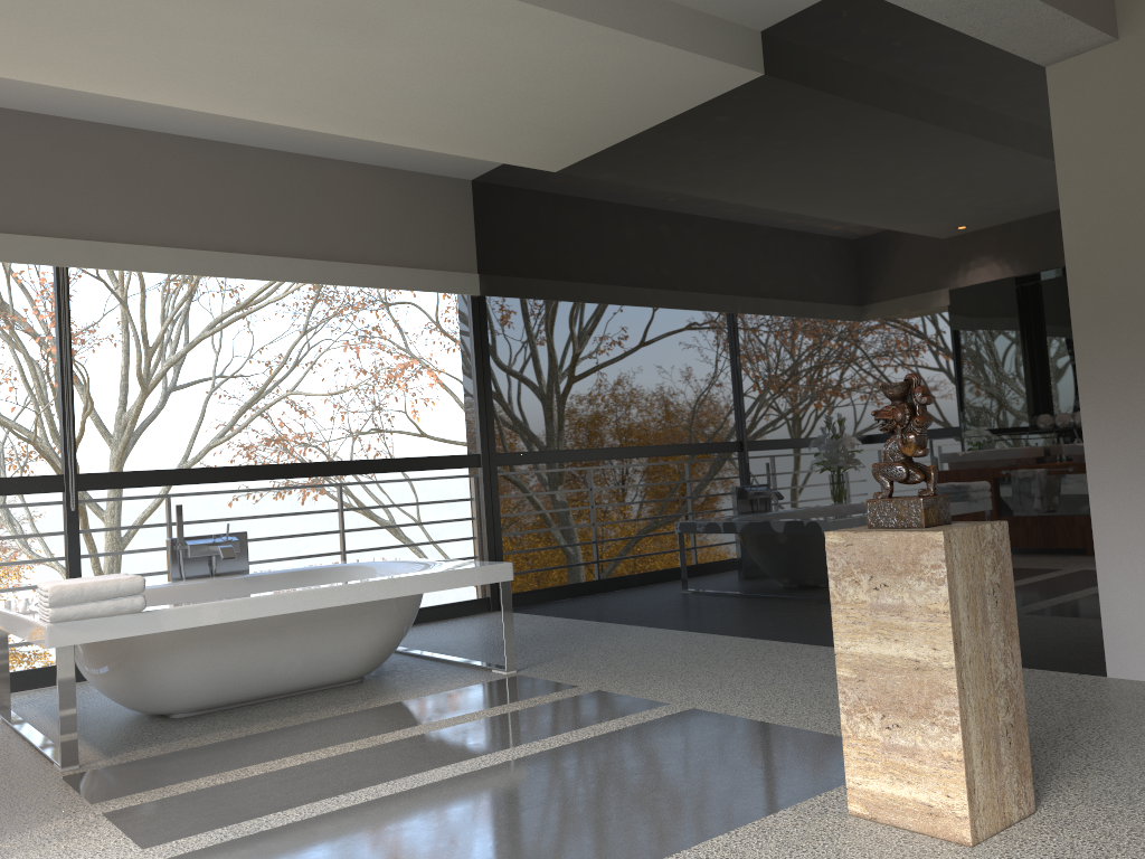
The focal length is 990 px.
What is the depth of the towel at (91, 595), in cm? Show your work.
Opposite edges: (37, 604), (143, 591)
True size ~ 38.9 cm
Size in the image = sqrt((143 - 37)**2 + (604 - 591)**2) = 107 px
Depth = focal length * true size / size in the image = 990 * 38.9 / 107 = 359.9 cm
